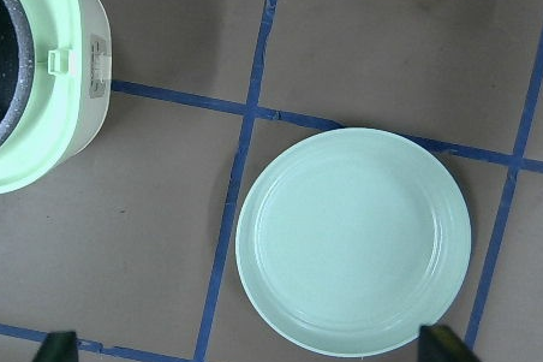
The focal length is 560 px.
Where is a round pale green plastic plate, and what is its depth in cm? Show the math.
Location: (353, 235)
Edges: (270, 325), (435, 160)
Size in the image = √((435 − 270)² + (325 − 160)²) = 233 px
Real size ≈ 20.0 cm
Distance from the camera = focal length × real size ÷ size in the image = 560 × 20.0 ÷ 233 = 48.1 cm
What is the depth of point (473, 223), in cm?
49.6
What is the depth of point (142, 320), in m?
0.507
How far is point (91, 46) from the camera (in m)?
0.359
